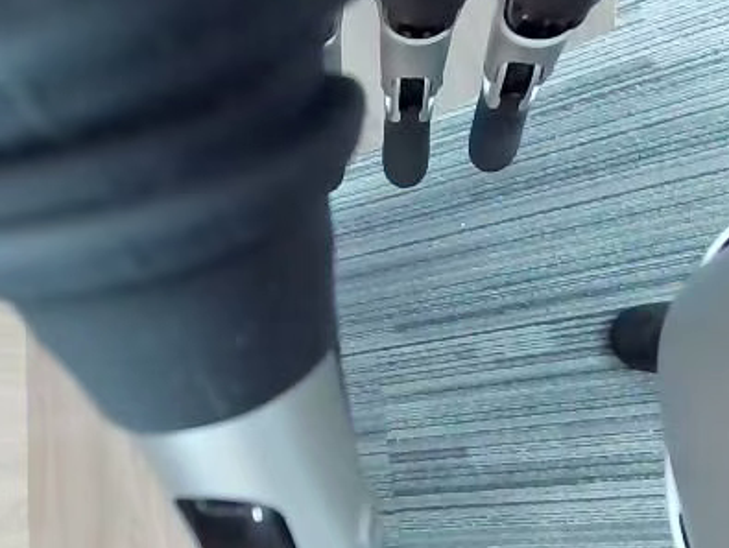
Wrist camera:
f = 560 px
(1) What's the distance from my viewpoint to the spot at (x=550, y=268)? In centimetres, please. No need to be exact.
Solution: 59
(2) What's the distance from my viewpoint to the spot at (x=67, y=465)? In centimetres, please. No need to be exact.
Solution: 69
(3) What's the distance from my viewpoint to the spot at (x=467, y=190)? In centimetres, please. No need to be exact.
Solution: 63
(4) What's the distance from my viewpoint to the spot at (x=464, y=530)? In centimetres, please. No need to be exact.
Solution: 57
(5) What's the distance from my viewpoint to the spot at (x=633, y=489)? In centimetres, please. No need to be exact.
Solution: 53
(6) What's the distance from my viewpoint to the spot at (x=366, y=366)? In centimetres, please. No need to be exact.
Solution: 64
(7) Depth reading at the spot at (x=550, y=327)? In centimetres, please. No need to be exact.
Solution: 58
